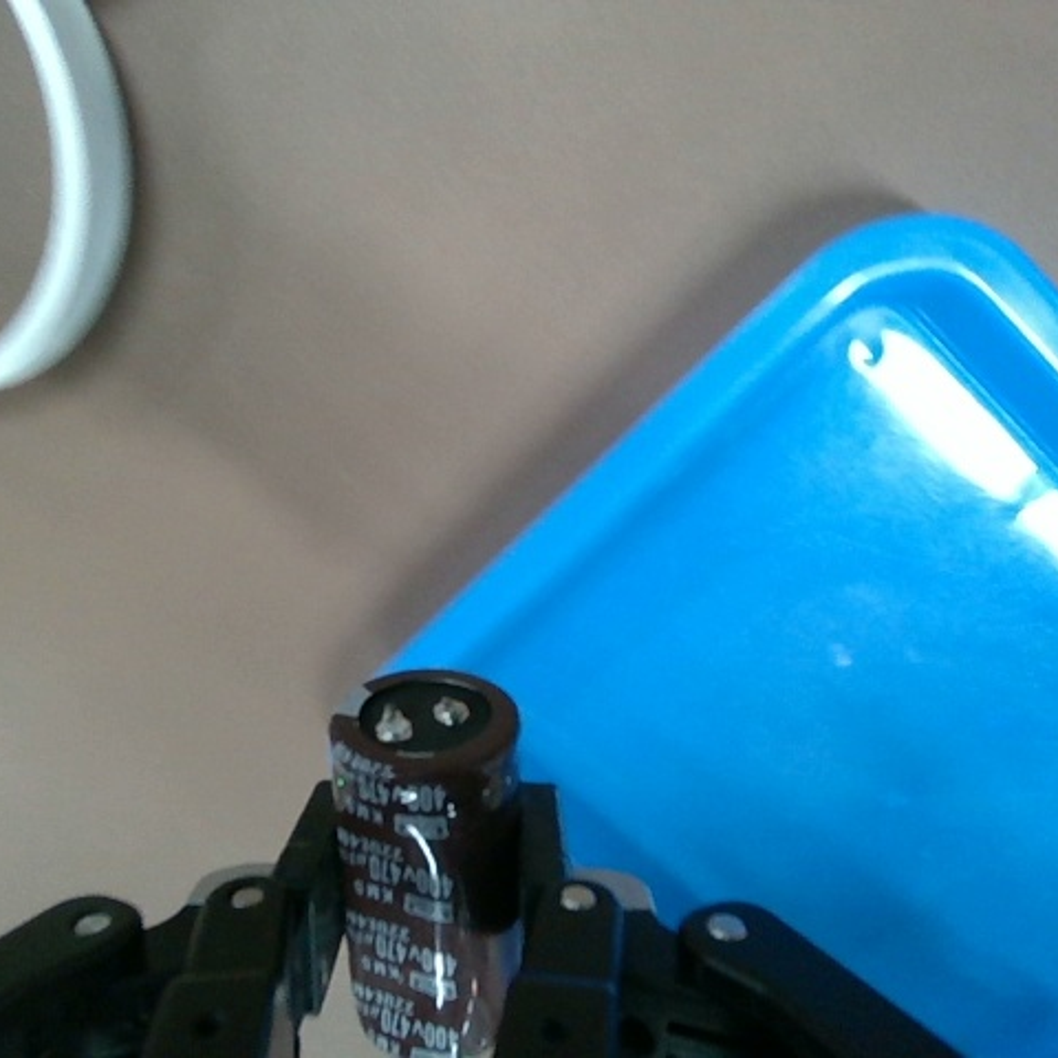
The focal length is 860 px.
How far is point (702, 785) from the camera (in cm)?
30.8
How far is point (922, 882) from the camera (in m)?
0.309
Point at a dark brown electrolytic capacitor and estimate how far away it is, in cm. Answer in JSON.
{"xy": [424, 750], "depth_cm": 12.7}
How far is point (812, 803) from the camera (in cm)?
30.4
